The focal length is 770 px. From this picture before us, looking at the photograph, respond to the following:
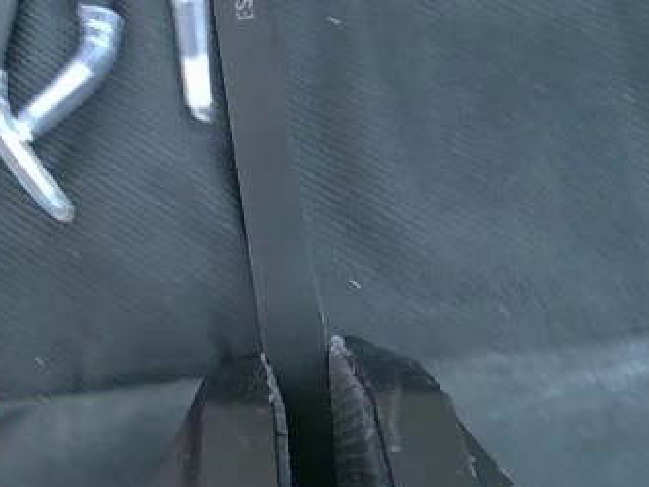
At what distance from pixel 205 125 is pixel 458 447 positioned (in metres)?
0.07

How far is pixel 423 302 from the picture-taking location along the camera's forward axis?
11.2 centimetres

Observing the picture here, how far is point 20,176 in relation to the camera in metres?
0.11

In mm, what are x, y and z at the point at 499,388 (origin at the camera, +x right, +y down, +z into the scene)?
(24, 21, 110)

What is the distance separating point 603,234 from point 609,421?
0.090 feet

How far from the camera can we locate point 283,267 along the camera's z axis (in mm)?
109

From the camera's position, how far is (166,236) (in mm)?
110

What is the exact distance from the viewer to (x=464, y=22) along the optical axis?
0.419 ft

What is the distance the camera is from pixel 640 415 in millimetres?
111

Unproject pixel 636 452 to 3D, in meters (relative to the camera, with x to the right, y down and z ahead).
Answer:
(0.043, 0.029, 0.109)

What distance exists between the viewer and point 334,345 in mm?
96

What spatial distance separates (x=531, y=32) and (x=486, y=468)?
81 millimetres

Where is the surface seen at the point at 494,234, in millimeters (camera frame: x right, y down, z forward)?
(24, -1, 116)

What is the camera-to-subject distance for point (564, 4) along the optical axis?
0.13 meters

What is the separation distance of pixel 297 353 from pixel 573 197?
0.161 feet

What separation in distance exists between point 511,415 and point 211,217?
0.05 meters

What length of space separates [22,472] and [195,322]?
0.03 metres

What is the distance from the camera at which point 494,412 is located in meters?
0.11
